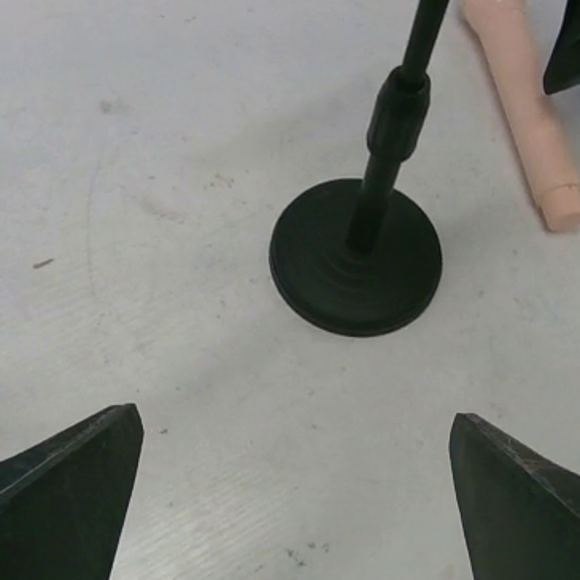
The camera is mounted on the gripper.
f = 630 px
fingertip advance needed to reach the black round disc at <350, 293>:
19 centimetres
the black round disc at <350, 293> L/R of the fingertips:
right
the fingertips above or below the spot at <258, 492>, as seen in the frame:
above
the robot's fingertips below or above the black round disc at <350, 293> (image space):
below
